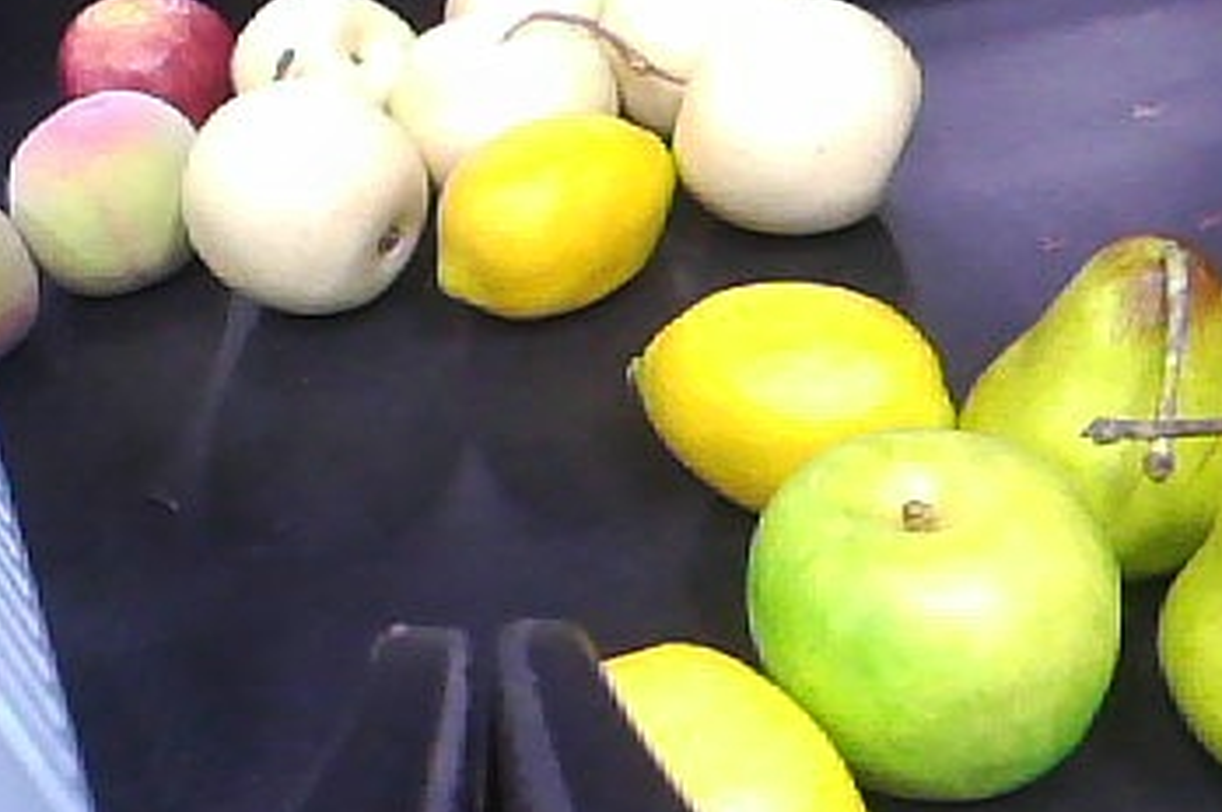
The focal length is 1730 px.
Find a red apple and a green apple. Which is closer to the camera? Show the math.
Red apple: pixel (162, 43), depth ≈ 70.7 cm
Green apple: pixel (933, 572), depth ≈ 36.4 cm
Depths: 36.4 < 70.7
Closer: green apple
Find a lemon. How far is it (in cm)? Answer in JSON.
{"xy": [751, 764], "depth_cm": 35.3}
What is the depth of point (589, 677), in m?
0.105
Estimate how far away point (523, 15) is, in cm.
63.3
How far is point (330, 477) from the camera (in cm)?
54.5
